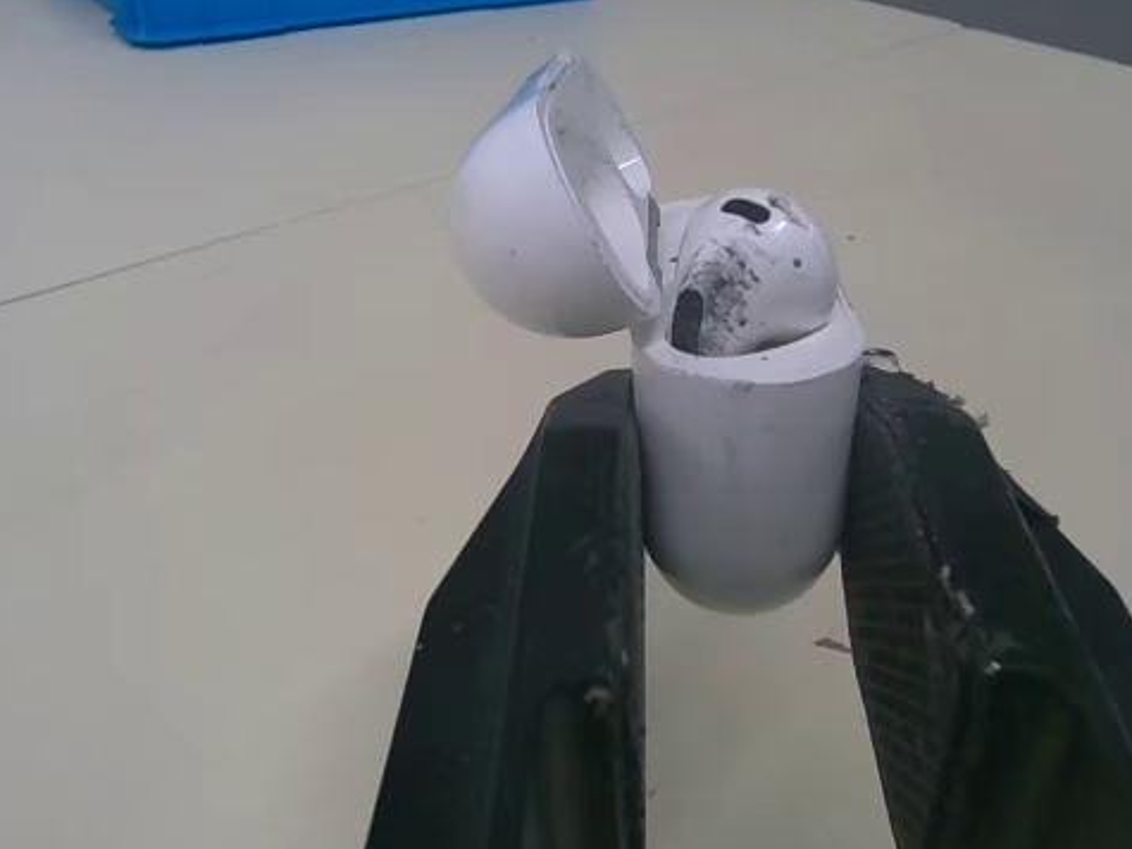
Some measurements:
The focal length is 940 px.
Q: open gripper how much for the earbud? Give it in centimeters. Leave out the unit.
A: 1.3
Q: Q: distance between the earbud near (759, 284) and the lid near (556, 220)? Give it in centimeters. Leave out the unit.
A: 1.7
